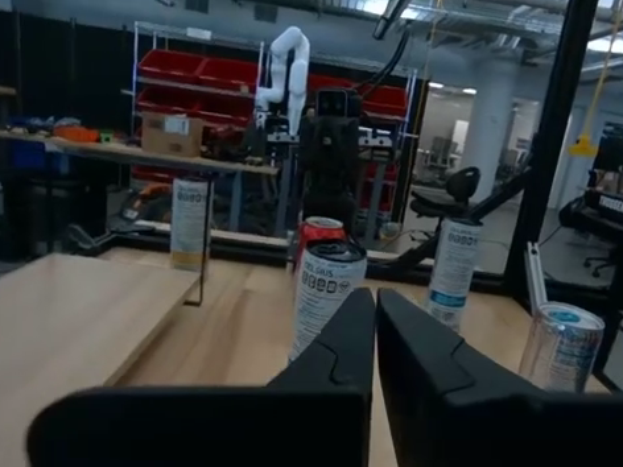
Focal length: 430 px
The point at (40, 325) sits 0.40m from the camera.
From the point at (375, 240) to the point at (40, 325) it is 3.52m.
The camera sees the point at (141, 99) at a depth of 3.75m.
